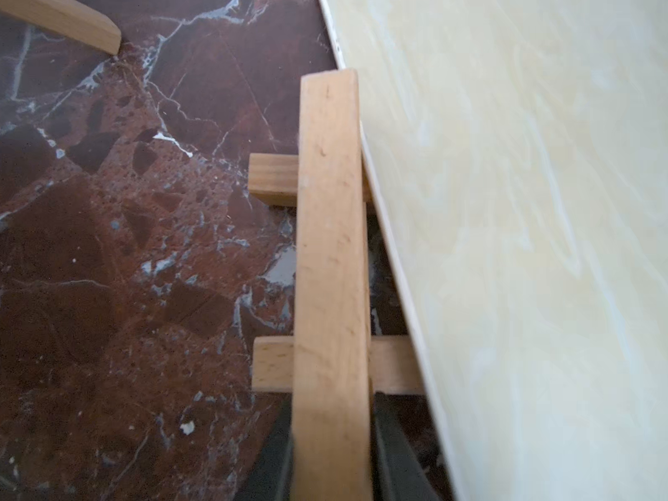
### depth from camera for the spot at [401, 415]
(in m)
0.115 m

### Estimate the depth separation of the spot at [470, 430] relative to the spot at [334, 481]. (in m)
0.035 m

### depth from camera for the easel bar located at [330, 260]
(in m)
0.079 m

### How far does the spot at [334, 481] sit from the easel bar located at [330, 260]? (in m)
0.050 m

### Please tell me whether the spot at [235, 21] or the spot at [632, 376] is farther from the camera.
the spot at [235, 21]

### Camera distance of the spot at [382, 24]? (in m)
0.143 m

